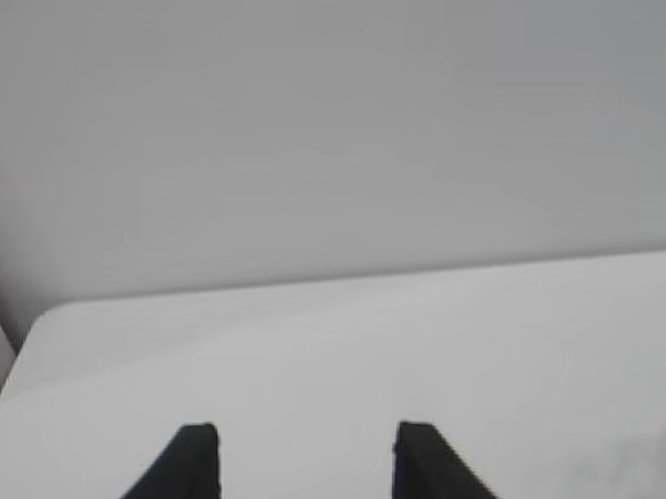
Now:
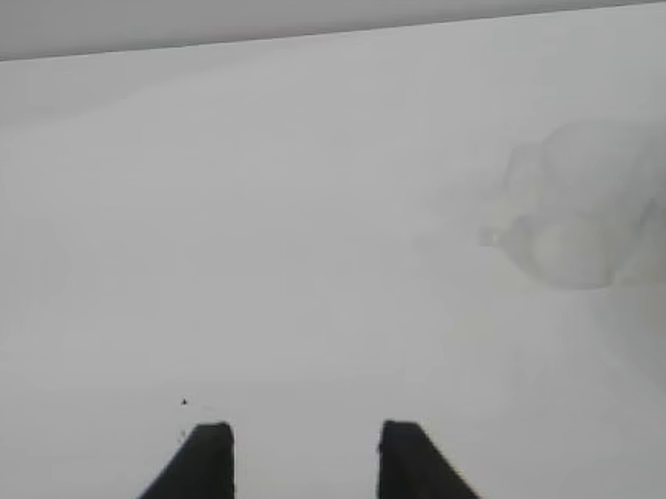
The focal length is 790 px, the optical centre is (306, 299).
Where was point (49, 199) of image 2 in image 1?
[112, 464]
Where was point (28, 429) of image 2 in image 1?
out of view
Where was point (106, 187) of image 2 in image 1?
hidden
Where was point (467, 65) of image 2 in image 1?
[555, 314]
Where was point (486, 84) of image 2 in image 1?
[577, 337]
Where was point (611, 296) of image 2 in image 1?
out of view
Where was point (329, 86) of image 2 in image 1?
[408, 336]
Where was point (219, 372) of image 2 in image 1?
out of view
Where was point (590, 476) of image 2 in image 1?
out of view
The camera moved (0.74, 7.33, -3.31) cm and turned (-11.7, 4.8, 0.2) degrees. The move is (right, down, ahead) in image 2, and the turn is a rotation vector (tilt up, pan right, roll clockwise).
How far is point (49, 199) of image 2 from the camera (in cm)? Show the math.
Match in image 1: (112, 464)
Lens distortion: small
Without the rotation = (112, 464) rotated by (11.7, -4.8, -0.2) degrees = (45, 303)
Shift in y = 303 - 199 = 104 px
Pixels from centre = 303 - 299 = 4 px
Depth = (focal length * move down - pixels from centre * move ahead) / shift = (790 * 7.33 - 4 * (-3.31)) / 104 = (5790.7 - (-13.24)) / 104 = 5803.94 / 104 = 55.8 cm
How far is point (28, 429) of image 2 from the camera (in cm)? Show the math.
Match in image 1: out of view, so can't triangulate
Estimated depth ≈ 44.1 cm
